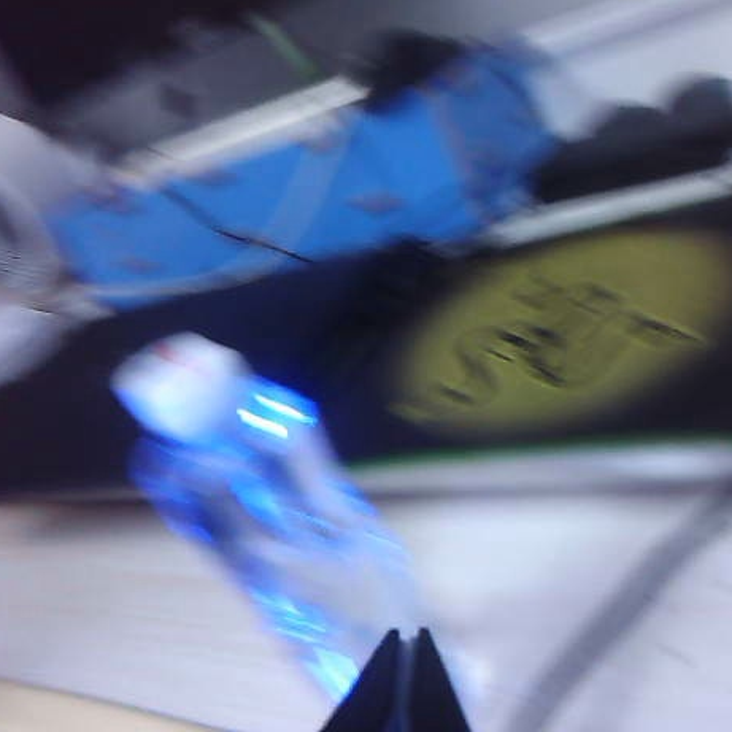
**Question:** Is the bottle at (261, 496) on the left or right of the gripper as seen in the photo? Reply in plain English.
**Answer:** The bottle at (261, 496) lies to the gripper's left.

**Question:** How far in front of the tool tip does the bottle at (261, 496) sit along the tool axis, ignoring sideways offset? Report lengths in inches. Round it. Reply in plain English.
**Answer:** In the gripper's forward direction, the gap from the tips to the bottle at (261, 496) measures 4 inches.

